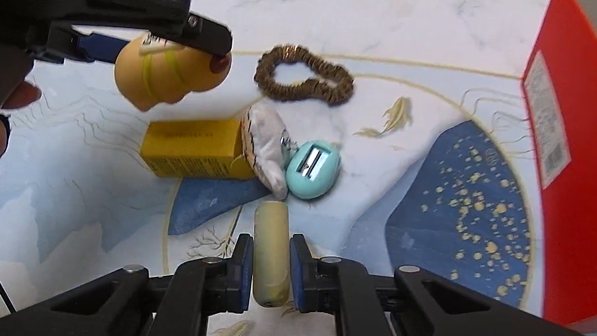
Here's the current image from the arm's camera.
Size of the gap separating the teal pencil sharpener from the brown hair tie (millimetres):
48
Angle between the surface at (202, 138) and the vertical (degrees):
87
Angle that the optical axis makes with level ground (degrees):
59
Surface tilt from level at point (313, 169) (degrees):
9
